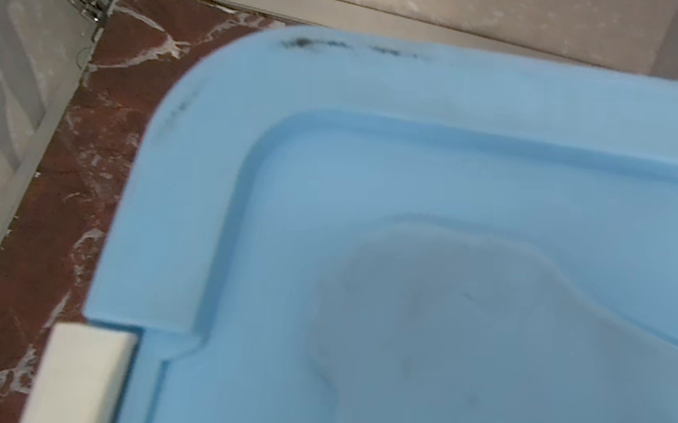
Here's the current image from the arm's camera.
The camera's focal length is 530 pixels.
From the camera's point of view, is the surface at (292,166) or the surface at (548,348) farther away?
surface at (292,166)
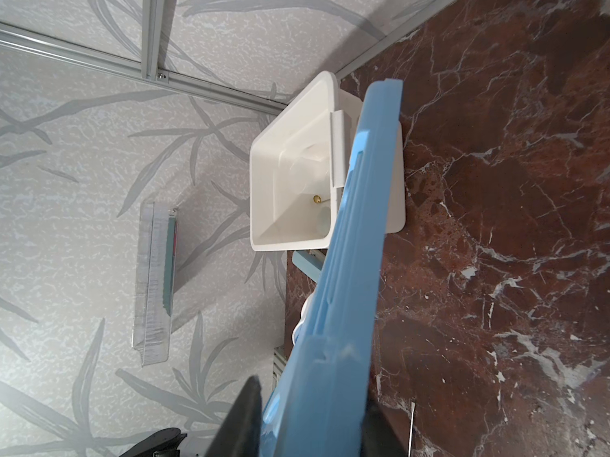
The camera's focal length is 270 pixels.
From the camera's point of view, is the surface at (351,437) or the surface at (459,192) farther away?
surface at (459,192)
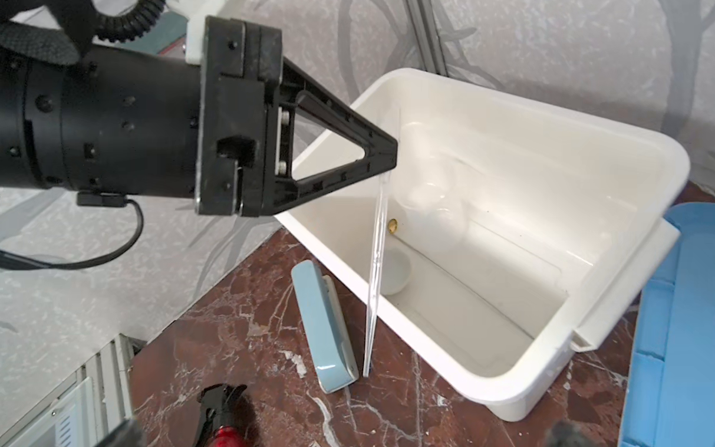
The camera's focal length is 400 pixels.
From the camera's point of view, is the surface at (315,84) or the surface at (689,49) farther away?
surface at (689,49)
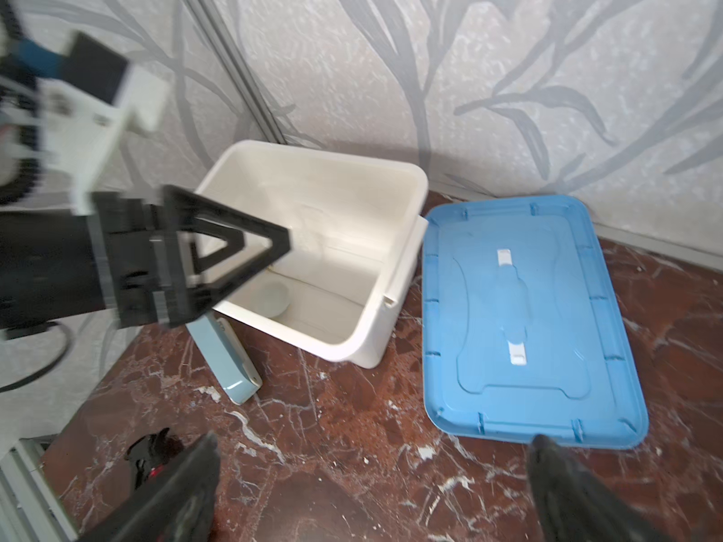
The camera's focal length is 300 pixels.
From the camera's point of view, is the surface at (674,510) or the surface at (109,412) farther away?
surface at (109,412)
